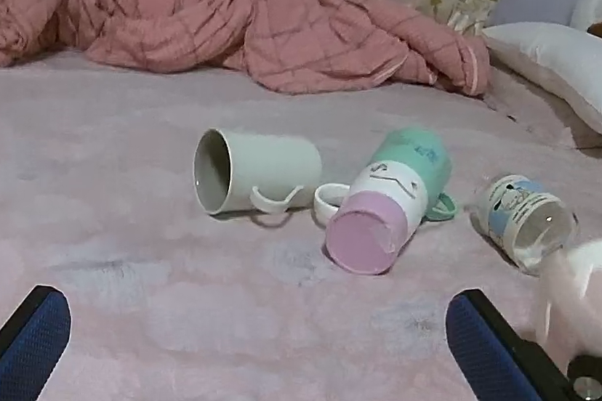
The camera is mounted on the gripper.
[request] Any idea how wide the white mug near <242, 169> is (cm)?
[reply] approximately 7.4 centimetres
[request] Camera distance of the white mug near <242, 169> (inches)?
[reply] approximately 15.9 inches
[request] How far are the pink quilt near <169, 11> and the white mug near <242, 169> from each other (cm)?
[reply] approximately 74.0 centimetres
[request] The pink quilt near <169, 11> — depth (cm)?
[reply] approximately 101.9 centimetres
